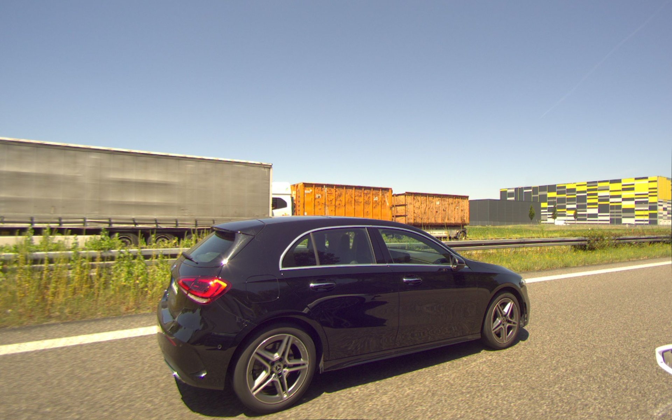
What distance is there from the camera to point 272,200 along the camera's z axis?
16.2 m

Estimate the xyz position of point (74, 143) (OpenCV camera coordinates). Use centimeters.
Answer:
(-955, -239, 1245)

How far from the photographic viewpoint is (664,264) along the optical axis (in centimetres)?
1125

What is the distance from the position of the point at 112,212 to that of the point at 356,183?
1432 centimetres

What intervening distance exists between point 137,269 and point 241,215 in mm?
12629

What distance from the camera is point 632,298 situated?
6502 mm

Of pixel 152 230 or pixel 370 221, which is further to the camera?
pixel 370 221

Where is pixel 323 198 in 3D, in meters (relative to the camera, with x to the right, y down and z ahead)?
(-0.97, -0.85, 22.08)

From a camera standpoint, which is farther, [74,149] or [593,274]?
[74,149]

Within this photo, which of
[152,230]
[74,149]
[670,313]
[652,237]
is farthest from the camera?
[652,237]

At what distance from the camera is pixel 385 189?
24.7 metres

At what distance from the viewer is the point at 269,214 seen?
16.0 m

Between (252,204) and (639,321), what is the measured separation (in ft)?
44.8

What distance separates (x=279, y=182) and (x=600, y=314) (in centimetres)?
1326

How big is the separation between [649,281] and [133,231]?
1643 centimetres

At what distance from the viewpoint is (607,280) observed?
326 inches

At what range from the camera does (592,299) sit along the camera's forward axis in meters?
6.39

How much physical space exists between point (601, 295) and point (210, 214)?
13448 mm

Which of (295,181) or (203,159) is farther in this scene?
(295,181)

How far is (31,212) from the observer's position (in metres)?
11.7

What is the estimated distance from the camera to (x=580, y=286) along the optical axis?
750 centimetres

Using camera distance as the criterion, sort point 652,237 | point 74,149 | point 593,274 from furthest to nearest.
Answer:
point 652,237 > point 74,149 > point 593,274

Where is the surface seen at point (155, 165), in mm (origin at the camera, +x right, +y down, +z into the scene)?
(-7306, -1802, 13782)
